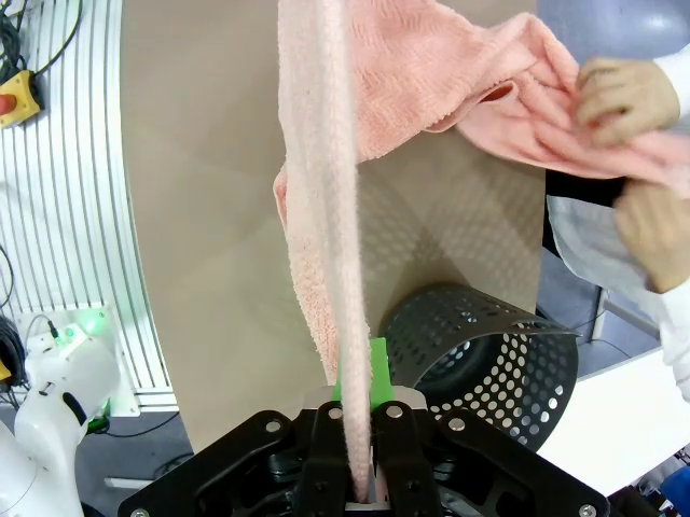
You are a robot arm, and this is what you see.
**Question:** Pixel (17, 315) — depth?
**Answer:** 57.6 centimetres

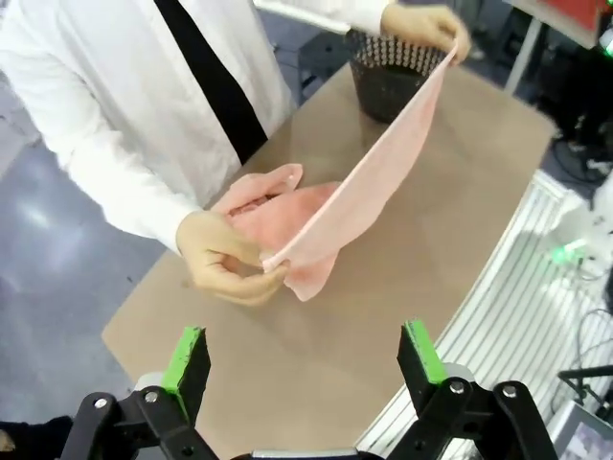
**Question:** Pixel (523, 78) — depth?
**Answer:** 194.2 centimetres

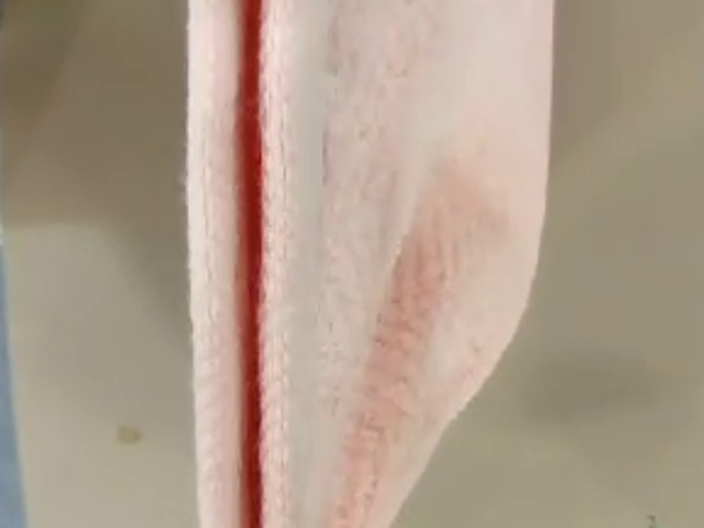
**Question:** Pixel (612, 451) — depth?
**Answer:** 57.0 centimetres

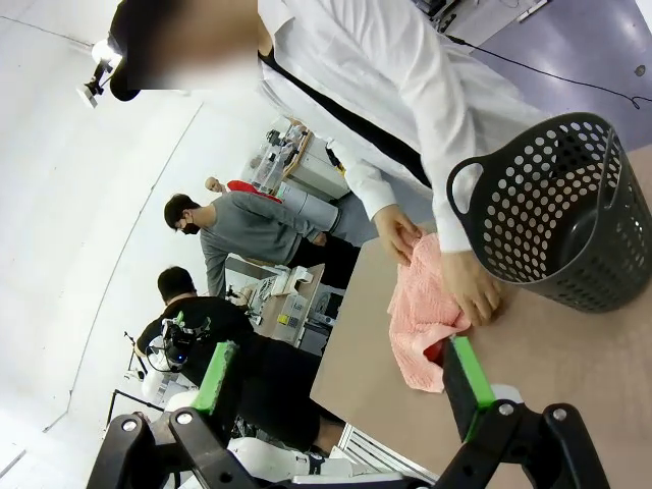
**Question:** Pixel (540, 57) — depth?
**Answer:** 208.5 centimetres

